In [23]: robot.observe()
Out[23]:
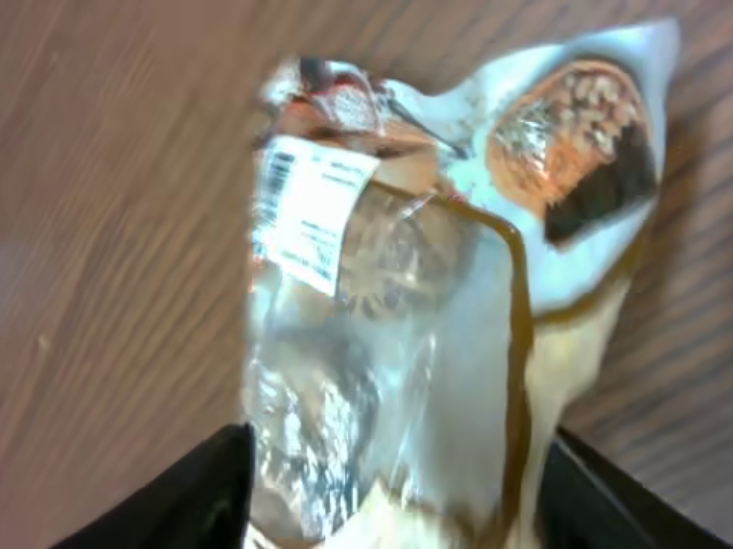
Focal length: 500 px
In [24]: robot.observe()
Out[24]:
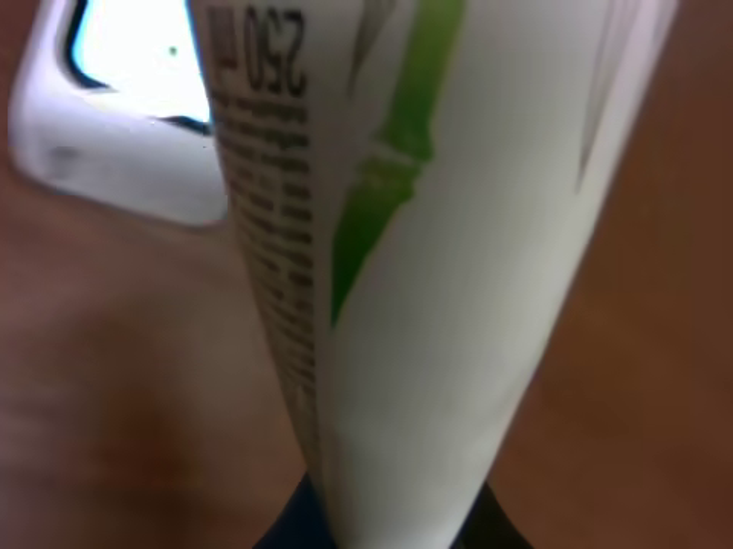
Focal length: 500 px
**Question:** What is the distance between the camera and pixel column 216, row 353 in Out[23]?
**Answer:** Approximately 224 mm.

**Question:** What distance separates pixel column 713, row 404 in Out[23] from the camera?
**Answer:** Around 128 mm.

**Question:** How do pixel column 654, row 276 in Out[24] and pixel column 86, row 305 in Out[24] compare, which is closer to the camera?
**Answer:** That's pixel column 86, row 305 in Out[24].

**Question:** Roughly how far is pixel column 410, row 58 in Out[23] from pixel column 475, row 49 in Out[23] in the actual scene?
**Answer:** roughly 22 mm

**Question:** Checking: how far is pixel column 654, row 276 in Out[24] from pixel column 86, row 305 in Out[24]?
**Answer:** It's about 424 mm.

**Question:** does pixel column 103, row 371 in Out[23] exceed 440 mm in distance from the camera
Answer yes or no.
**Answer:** No.

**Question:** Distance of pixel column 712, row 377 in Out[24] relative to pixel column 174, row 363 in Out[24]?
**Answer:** 465 mm

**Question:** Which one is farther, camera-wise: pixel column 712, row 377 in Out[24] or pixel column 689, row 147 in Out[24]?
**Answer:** The more distant is pixel column 712, row 377 in Out[24].

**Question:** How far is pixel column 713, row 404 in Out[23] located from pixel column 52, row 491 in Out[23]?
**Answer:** Roughly 356 mm in a straight line.

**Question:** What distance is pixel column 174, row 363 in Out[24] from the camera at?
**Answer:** Estimated at 257 mm.

